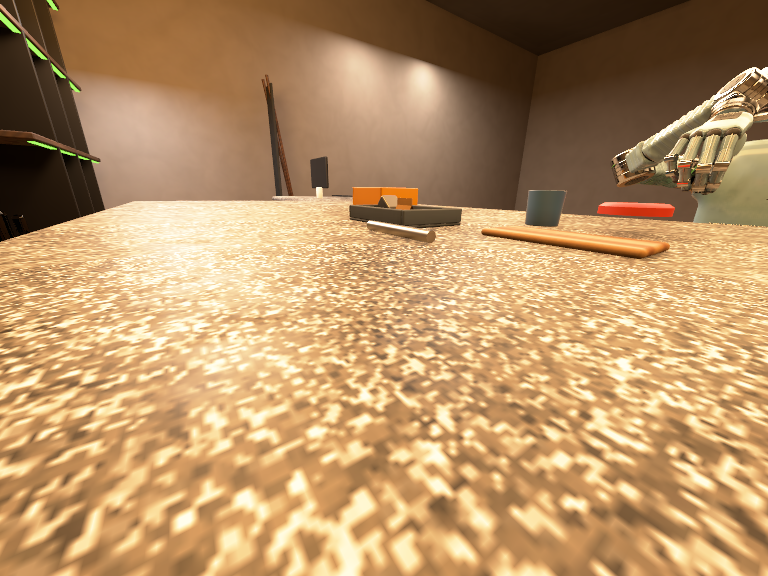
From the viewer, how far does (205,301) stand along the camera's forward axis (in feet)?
0.597

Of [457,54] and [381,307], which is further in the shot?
[457,54]

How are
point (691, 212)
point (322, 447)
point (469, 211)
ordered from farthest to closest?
1. point (691, 212)
2. point (469, 211)
3. point (322, 447)

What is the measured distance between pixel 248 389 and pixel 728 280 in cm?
37.6

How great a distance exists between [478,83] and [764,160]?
6.023 m

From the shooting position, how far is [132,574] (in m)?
0.053

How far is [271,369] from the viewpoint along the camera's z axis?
0.114 m

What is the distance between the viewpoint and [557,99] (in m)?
6.163

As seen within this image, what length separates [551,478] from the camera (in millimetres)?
72

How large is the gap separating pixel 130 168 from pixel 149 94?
0.819m

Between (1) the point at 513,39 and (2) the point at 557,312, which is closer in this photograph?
(2) the point at 557,312

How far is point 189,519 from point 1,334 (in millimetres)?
162

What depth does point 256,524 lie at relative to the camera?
0.061 m

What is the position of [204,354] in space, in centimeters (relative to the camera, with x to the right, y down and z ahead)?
(-7.7, 2.9, 12.4)

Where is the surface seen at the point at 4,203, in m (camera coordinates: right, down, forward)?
(-2.331, -0.519, 1.771)

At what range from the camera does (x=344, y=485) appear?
0.229 feet

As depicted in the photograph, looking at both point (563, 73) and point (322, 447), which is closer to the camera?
point (322, 447)

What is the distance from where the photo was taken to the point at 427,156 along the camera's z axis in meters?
5.395

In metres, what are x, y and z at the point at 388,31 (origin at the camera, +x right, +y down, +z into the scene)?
(0.068, -3.884, 4.367)

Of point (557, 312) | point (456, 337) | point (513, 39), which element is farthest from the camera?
point (513, 39)

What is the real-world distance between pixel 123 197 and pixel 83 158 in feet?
3.106

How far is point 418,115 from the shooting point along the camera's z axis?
198.83 inches

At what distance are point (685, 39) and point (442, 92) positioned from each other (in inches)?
149.19
